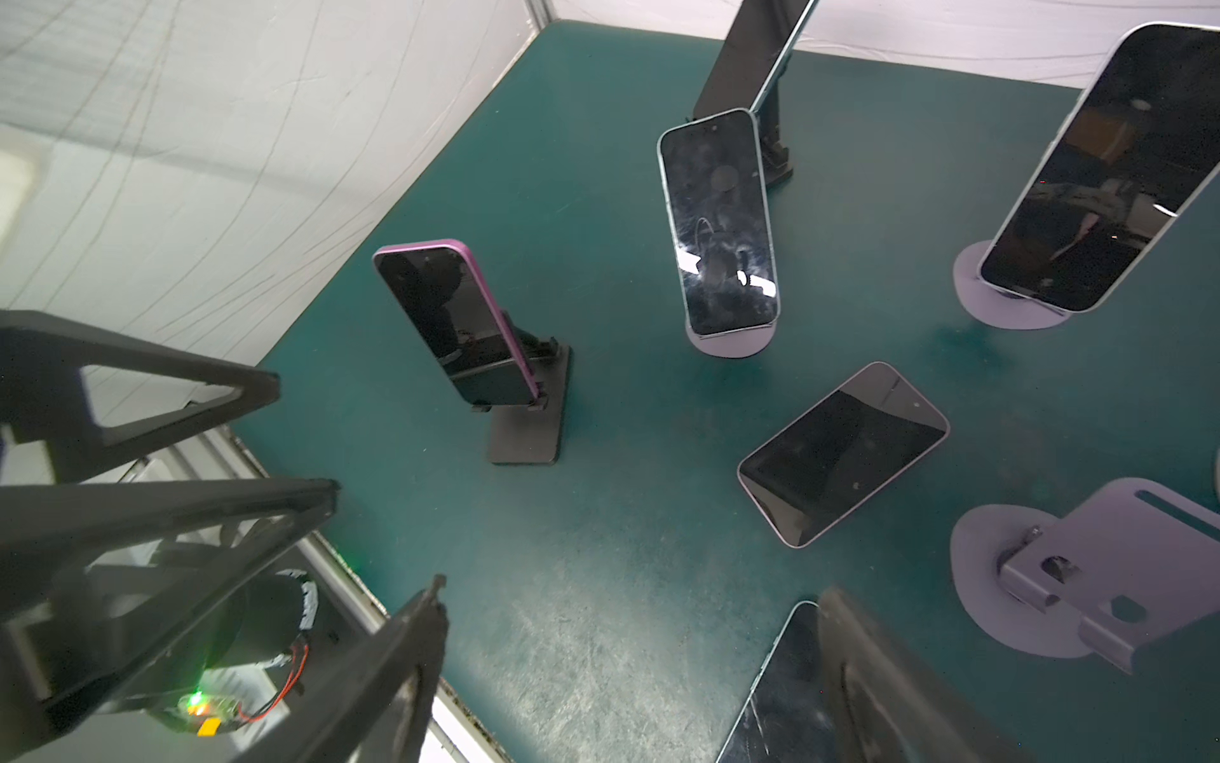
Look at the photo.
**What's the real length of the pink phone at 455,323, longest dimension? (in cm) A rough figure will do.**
15

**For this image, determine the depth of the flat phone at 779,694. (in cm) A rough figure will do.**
28

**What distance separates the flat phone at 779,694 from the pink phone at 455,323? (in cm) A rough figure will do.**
32

